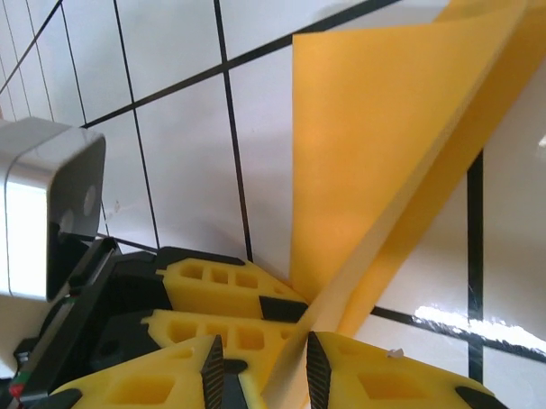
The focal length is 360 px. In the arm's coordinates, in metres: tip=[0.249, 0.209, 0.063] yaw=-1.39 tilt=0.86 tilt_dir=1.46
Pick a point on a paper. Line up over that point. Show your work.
Paper: at (374, 134)
Spot straight below the gripper: (372, 290)
Error right in the picture: about -0.001 m
Error up in the picture: about 0.053 m
Picture right, in the arm's axes = (cos(yaw), sin(yaw)) = (cos(-1.39), sin(-1.39)) = (0.180, -0.984)
Picture up, in the arm's axes = (-sin(yaw), cos(yaw)) = (0.984, 0.180)
Move = error right * picture right + error up * picture up = -0.001 * (0.180, -0.984) + 0.053 * (0.984, 0.180) = (0.052, 0.011) m
Target = tip + move = (0.249, 0.209) + (0.052, 0.011) = (0.301, 0.220) m
Distance to move = sqrt(0.052^2 + 0.011^2) = 0.053 m
Lined up to begin with (within 0.02 m)? 0.053 >= 0.02, so no
